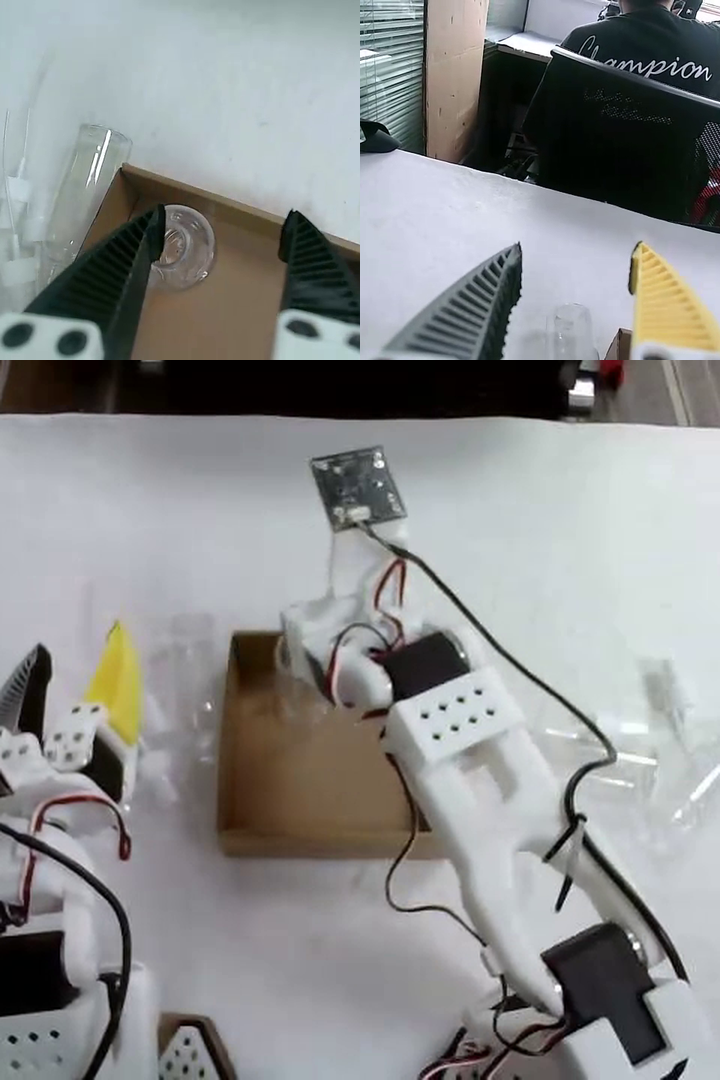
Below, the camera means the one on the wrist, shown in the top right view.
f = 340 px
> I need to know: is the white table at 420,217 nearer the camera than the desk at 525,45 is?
Yes
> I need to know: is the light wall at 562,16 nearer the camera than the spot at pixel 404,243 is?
No
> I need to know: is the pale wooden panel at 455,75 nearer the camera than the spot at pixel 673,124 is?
No
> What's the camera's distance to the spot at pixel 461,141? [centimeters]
Approximately 129.9 centimeters.
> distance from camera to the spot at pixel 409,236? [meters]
Close to 0.368 meters.
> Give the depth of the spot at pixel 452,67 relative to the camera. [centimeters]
It's roughly 104.0 centimeters from the lens.
